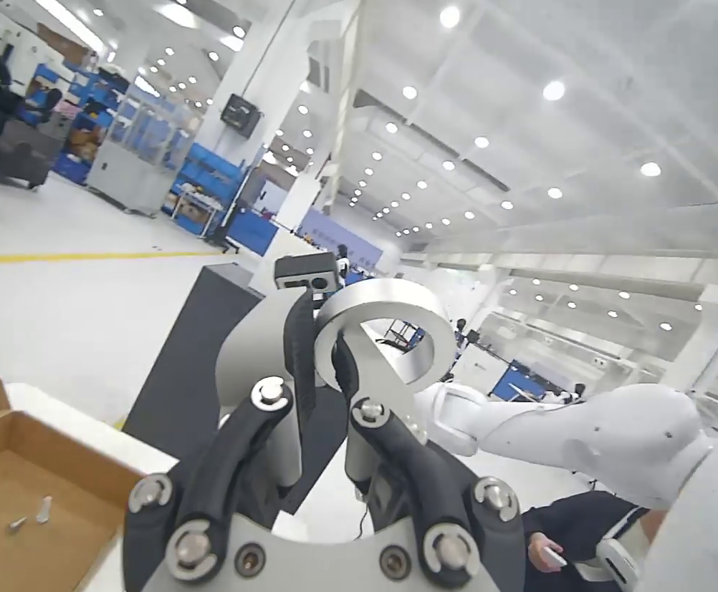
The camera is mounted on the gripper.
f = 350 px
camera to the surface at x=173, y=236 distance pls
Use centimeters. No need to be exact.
It's roughly 562 cm from the lens.
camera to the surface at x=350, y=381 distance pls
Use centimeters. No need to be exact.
It's roughly 11 cm from the lens.
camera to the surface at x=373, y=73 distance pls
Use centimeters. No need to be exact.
It's roughly 616 cm from the lens.
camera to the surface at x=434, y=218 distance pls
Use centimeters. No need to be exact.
It's roughly 790 cm from the lens.
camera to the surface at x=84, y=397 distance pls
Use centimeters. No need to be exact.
It's roughly 152 cm from the lens.
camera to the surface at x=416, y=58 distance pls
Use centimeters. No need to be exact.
It's roughly 539 cm from the lens.
